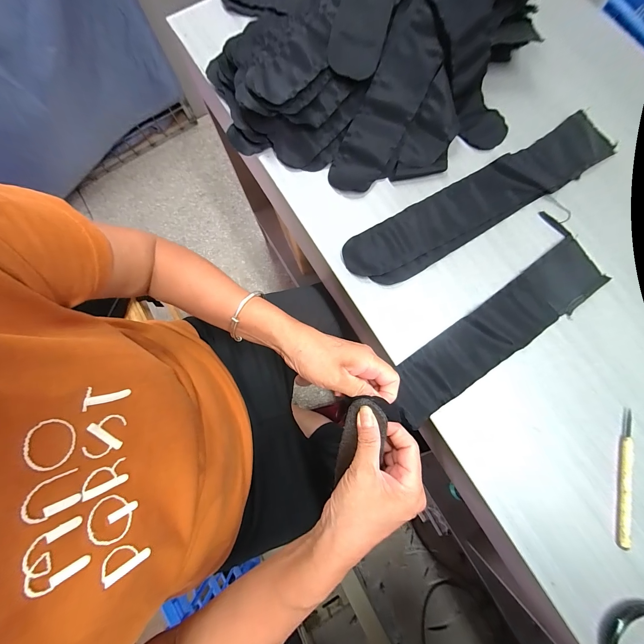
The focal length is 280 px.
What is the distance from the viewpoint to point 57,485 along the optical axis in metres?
0.188

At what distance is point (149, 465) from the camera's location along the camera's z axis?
247 mm

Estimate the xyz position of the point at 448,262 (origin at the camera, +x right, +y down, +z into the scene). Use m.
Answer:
(0.168, -0.079, 0.372)

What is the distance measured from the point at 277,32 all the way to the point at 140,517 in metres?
0.556

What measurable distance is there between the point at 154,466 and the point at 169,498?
1.30 inches

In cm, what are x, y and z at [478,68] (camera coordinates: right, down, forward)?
(21.1, -34.2, 37.7)

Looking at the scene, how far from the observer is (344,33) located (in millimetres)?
351

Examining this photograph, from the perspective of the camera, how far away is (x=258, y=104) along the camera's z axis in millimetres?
369

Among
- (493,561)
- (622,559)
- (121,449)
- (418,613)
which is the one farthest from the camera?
(418,613)

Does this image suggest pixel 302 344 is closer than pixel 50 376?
No

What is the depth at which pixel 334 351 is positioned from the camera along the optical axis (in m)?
0.278

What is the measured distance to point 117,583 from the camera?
0.629ft

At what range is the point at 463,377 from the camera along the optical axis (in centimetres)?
34.2

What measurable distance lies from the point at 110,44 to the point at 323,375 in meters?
1.266

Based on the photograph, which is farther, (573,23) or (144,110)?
(144,110)

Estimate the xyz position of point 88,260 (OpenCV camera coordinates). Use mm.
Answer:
(-196, -51, 235)

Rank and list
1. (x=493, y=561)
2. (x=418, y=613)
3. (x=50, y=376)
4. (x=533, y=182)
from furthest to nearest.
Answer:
(x=418, y=613) → (x=493, y=561) → (x=533, y=182) → (x=50, y=376)

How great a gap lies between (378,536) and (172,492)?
0.187 meters

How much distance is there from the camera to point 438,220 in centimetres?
37.8

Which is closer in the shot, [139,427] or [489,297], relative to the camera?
[139,427]

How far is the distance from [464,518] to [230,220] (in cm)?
130.5

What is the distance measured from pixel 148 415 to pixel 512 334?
0.410 meters

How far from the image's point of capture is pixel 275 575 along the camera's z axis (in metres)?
0.259
